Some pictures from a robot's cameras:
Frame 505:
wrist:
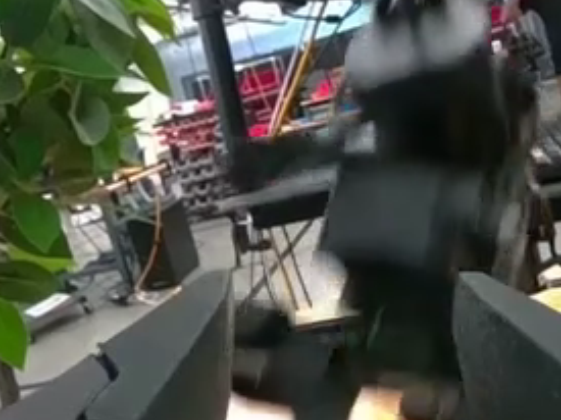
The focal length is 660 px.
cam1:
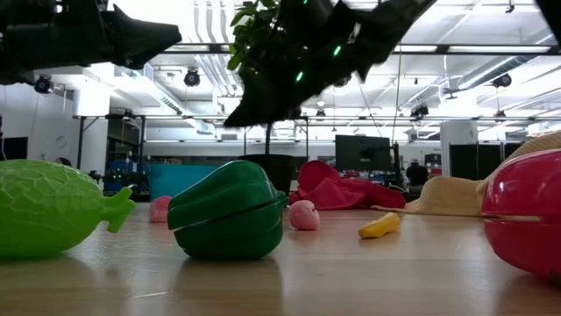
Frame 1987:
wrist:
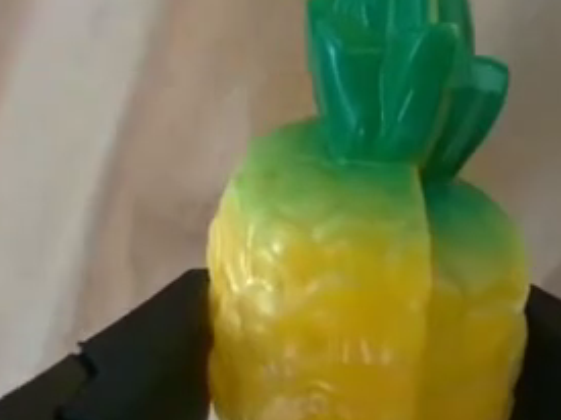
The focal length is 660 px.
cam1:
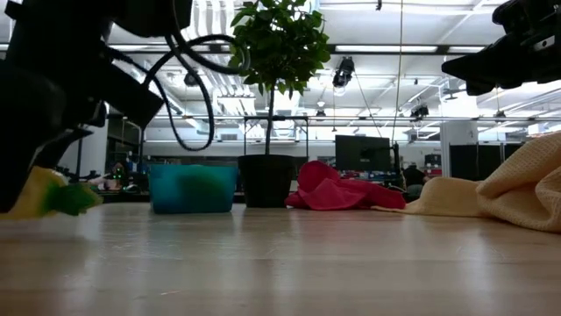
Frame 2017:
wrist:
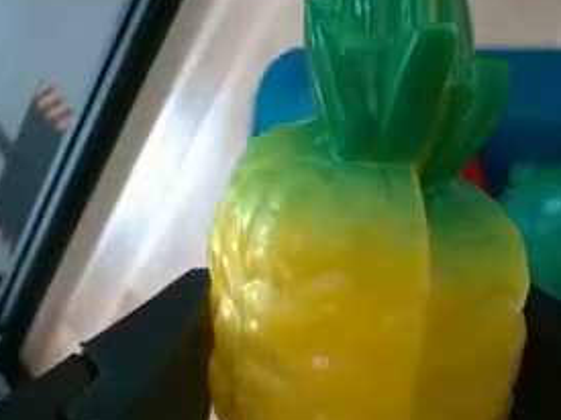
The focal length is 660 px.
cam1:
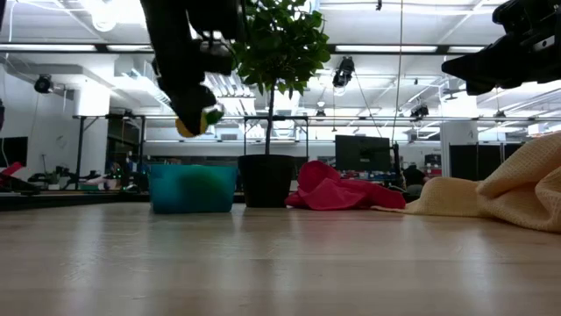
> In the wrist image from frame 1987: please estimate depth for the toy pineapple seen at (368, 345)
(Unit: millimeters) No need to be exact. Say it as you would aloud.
Seventy-six millimetres.
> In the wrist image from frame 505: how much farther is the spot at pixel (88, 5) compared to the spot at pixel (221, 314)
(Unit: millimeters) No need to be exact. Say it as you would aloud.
One hundred thirty-four millimetres.
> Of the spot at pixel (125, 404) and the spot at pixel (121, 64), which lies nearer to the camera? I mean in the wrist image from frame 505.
The spot at pixel (125, 404).
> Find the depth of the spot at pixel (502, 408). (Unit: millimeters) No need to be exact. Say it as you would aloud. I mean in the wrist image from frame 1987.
Eighty-five millimetres.
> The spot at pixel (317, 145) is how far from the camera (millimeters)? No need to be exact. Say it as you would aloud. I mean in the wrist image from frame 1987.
Eighty-seven millimetres.
